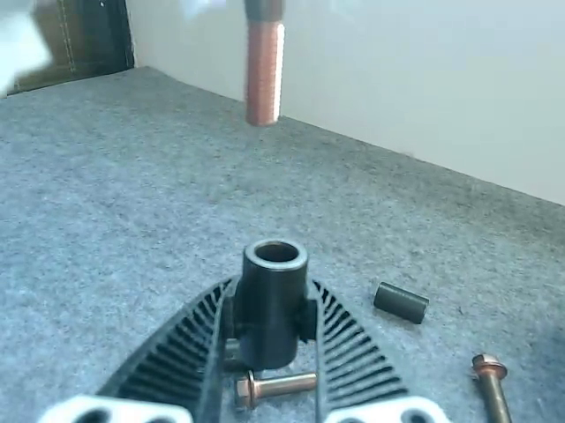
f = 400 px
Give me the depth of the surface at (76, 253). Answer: about 31.2 cm
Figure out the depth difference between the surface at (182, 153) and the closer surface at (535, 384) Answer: about 21.9 cm
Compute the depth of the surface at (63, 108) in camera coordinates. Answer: about 54.7 cm
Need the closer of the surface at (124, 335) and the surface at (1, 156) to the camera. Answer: the surface at (124, 335)
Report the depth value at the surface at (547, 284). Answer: about 31.4 cm
